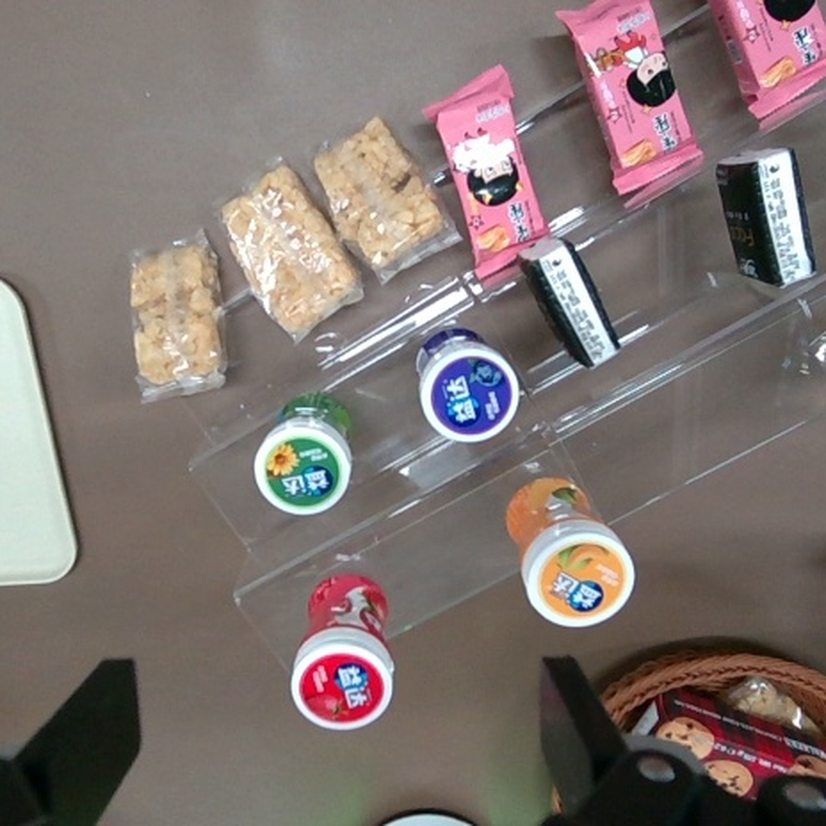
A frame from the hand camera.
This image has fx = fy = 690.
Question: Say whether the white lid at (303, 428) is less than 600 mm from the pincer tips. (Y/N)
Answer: Y

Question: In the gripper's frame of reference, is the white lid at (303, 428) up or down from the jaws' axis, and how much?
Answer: up by 23 mm

